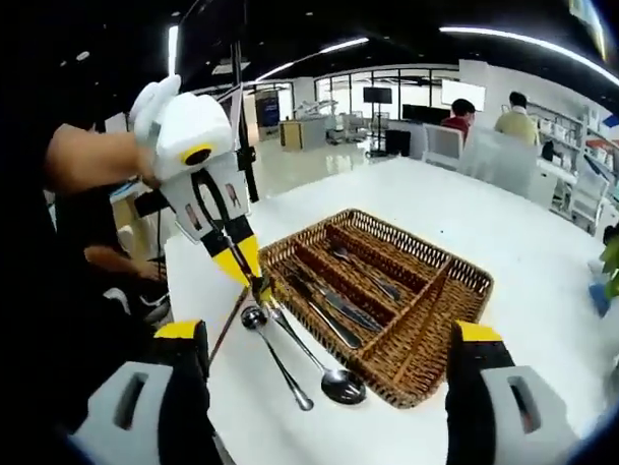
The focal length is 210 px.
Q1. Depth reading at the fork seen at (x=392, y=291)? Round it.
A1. 33 cm

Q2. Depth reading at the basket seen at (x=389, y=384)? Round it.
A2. 17 cm

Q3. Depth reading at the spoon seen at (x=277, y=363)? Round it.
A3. 25 cm

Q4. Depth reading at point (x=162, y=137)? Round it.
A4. 11 cm

